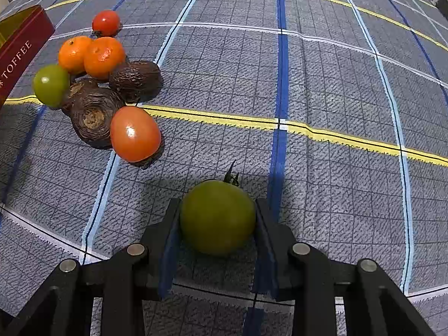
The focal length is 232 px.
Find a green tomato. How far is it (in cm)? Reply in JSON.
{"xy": [218, 217], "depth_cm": 9.5}
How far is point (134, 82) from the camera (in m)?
0.142
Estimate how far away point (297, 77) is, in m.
0.169
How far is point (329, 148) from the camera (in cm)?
14.0
